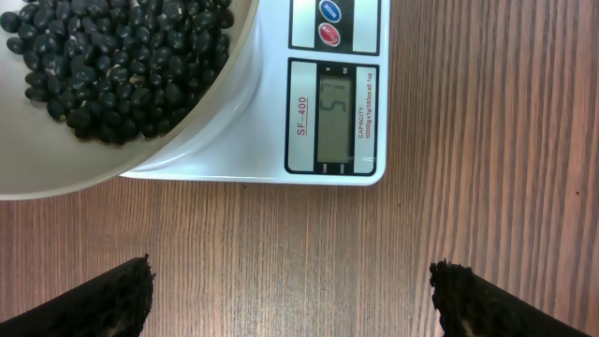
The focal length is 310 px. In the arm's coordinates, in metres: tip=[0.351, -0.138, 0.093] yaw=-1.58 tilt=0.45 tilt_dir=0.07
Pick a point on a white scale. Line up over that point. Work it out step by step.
White scale: at (306, 135)
Where the gripper would land: (304, 220)
Offset right in the image ≈ 0.002 m
Offset up in the image ≈ 0.054 m
Image right, in the arm's axes = (cos(yaw), sin(yaw)) = (cos(-1.58), sin(-1.58)) = (-0.009, -1.000)
Image up, in the arm's axes = (-sin(yaw), cos(yaw)) = (1.000, -0.009)
Move = offset right · image right + offset up · image up = 0.002 · (-0.009, -1.000) + 0.054 · (1.000, -0.009) = (0.054, -0.002) m
Target = tip + move = (0.351, -0.138) + (0.054, -0.002) = (0.405, -0.140) m
Length of the move = √(0.054² + (-0.002)²) = 0.054 m
Lined up before the move (within 0.02 m)? 0.054 ≥ 0.02, so no
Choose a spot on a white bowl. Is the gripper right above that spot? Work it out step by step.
White bowl: at (52, 165)
Where the gripper would land: (304, 220)
Offset right in the image ≈ -0.108 m
Offset up in the image ≈ 0.034 m
Image right, in the arm's axes = (cos(yaw), sin(yaw)) = (cos(-1.58), sin(-1.58)) = (-0.009, -1.000)
Image up, in the arm's axes = (-sin(yaw), cos(yaw)) = (1.000, -0.009)
Move = offset right · image right + offset up · image up = -0.108 · (-0.009, -1.000) + 0.034 · (1.000, -0.009) = (0.035, 0.108) m
Target = tip + move = (0.351, -0.138) + (0.035, 0.108) = (0.386, -0.030) m
Length of the move = √(0.035² + 0.108²) = 0.114 m
Lined up (within 0.02 m)? 0.114 ≥ 0.02, so no
